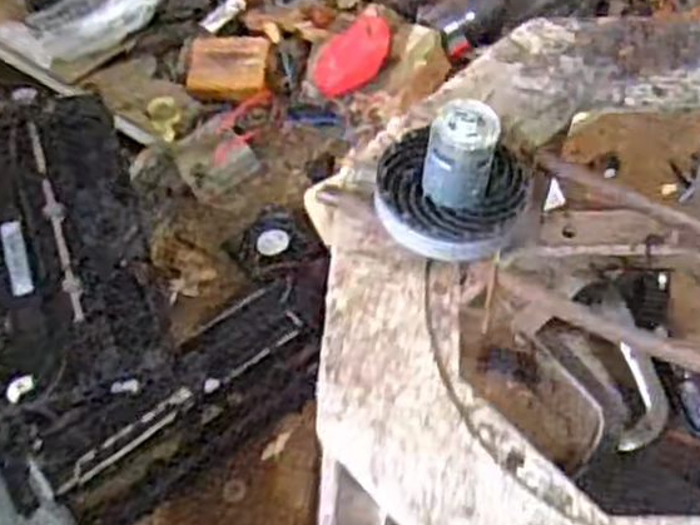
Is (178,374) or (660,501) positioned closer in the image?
(660,501)

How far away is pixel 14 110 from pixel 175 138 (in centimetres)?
17.6

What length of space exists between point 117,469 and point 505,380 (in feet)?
1.10

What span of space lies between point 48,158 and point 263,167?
8.73 inches

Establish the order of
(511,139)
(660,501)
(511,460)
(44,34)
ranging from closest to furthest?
(511,460)
(511,139)
(660,501)
(44,34)

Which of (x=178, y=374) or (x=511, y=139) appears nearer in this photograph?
(x=511, y=139)

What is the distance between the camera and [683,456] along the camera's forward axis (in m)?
0.79

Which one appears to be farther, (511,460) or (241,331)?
(241,331)

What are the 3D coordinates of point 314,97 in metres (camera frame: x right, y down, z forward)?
(-0.036, -0.178, 1.044)

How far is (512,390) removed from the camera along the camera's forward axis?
33.96 inches

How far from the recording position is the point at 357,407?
50.6 cm

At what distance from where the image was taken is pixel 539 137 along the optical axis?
57.6 cm

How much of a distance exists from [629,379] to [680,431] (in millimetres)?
68

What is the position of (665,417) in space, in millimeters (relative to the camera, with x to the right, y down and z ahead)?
(272, 135, 812)

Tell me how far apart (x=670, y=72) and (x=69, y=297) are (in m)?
0.53

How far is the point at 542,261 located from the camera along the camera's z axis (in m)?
0.89

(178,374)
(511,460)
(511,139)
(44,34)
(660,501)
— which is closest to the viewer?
(511,460)

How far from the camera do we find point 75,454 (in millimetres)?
844

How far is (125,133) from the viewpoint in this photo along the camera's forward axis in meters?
0.93

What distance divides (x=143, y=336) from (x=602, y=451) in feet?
1.32

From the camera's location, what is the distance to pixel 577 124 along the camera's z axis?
97.7cm

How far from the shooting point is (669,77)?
58.2 cm

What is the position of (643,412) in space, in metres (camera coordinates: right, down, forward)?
(0.254, 0.131, 0.819)
